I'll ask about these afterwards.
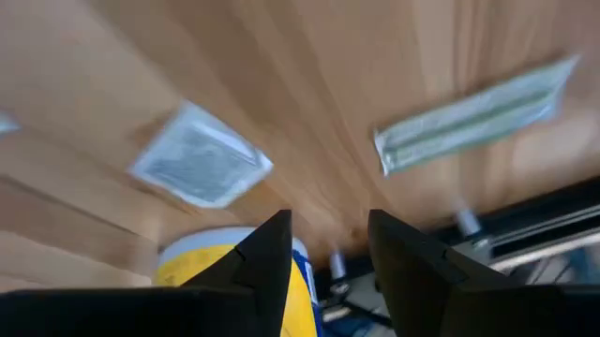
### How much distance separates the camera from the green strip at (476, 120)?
16cm

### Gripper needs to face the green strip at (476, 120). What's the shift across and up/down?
right 8cm, then up 2cm

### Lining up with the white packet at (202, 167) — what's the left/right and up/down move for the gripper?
left 6cm, then up 0cm

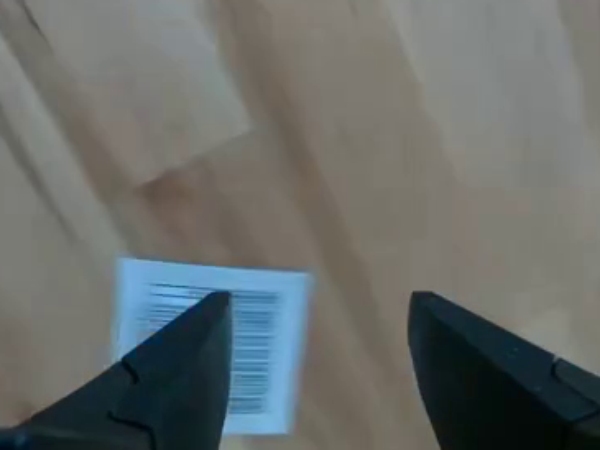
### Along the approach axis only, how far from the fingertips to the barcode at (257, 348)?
3cm

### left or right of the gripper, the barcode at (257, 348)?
left

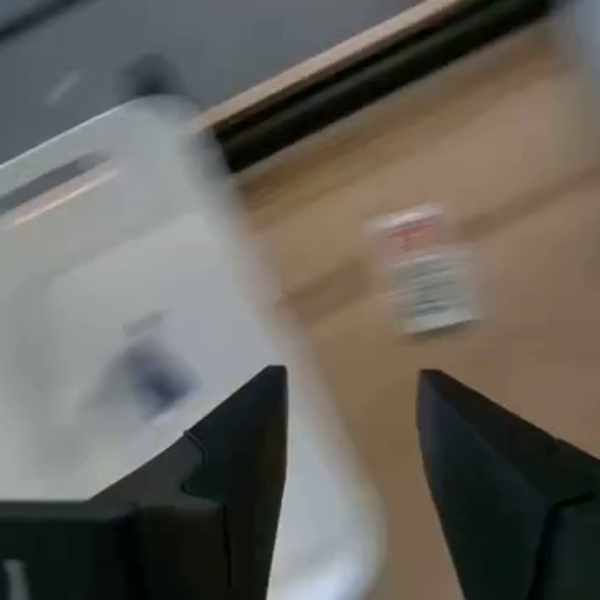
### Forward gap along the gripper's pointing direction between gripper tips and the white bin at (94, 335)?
16cm

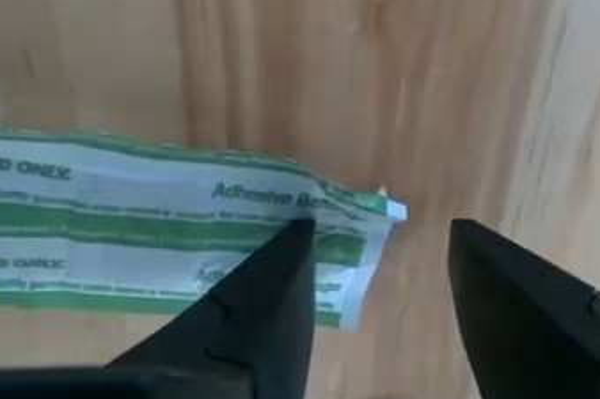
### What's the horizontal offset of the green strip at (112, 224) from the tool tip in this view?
left 5cm

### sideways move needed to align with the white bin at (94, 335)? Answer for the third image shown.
left 12cm

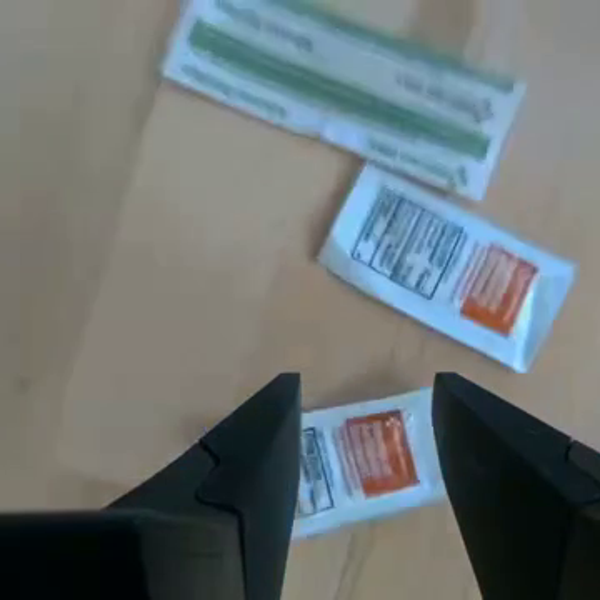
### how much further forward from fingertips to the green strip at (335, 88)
5cm

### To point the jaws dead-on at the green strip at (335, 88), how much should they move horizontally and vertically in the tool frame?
left 1cm, then up 6cm

